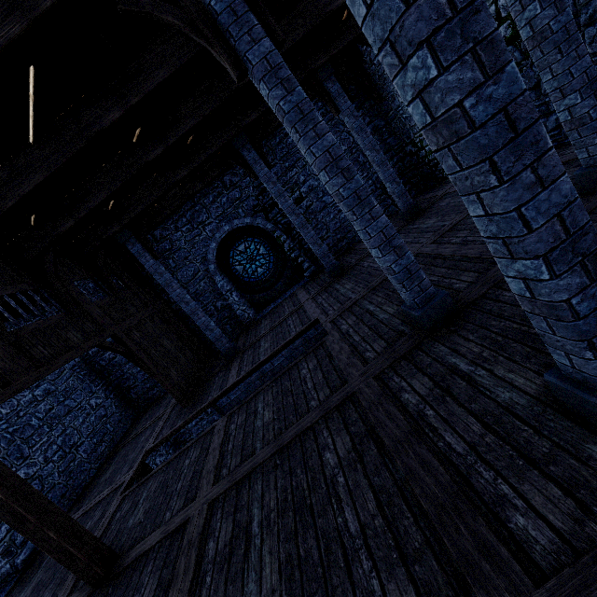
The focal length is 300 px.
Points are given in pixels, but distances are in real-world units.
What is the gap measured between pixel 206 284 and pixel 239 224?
9.47 feet

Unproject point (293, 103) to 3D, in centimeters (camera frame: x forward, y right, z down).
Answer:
(355, -6, -232)

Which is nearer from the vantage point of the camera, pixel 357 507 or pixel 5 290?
pixel 357 507

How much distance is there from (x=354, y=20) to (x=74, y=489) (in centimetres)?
1614

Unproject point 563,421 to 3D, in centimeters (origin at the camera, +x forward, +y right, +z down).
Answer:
(228, 202, 94)

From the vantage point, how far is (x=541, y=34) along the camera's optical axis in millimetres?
3811

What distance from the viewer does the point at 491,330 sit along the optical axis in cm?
356

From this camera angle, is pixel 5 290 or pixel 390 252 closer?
pixel 390 252

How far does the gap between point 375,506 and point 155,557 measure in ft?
11.6

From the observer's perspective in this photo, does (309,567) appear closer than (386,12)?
No

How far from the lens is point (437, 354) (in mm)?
3820

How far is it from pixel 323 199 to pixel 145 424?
10919 millimetres

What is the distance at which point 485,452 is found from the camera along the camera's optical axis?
2.46m

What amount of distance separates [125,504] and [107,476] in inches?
127

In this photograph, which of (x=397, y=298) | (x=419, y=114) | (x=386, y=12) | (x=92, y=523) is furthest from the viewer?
(x=92, y=523)

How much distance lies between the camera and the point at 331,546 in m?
2.66

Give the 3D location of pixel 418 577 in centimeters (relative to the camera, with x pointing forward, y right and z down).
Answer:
(207, 83, 194)

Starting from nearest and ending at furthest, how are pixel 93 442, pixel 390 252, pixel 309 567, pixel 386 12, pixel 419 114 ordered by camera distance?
pixel 386 12 < pixel 419 114 < pixel 309 567 < pixel 390 252 < pixel 93 442

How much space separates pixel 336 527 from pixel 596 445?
7.09 ft

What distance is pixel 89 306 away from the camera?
26.2 ft

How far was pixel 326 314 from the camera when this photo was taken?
7863 mm

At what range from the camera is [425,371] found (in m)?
3.69

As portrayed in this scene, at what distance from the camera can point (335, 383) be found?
4.80m
